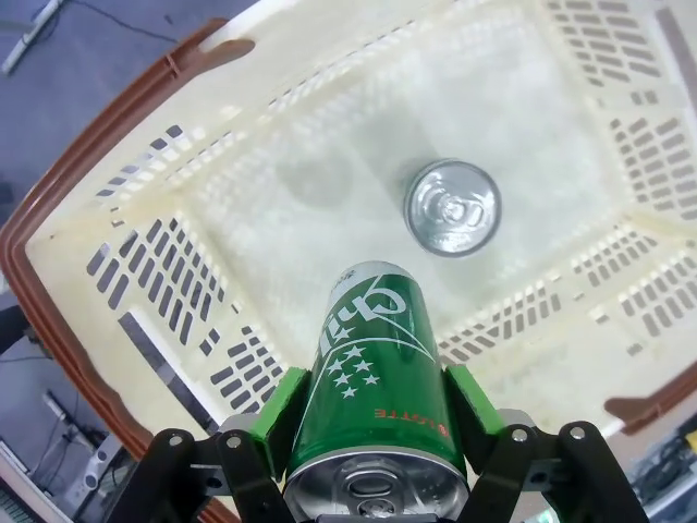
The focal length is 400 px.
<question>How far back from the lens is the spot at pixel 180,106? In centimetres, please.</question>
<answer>14.4cm</answer>
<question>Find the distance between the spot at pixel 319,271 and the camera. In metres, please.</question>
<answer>0.346m</answer>
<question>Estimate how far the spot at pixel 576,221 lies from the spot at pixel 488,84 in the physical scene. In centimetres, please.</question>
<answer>14.7cm</answer>
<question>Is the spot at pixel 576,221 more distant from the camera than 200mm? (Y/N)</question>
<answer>Y</answer>
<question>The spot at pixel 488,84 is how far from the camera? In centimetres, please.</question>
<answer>29.0cm</answer>
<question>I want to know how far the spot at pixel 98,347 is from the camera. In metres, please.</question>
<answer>0.170m</answer>
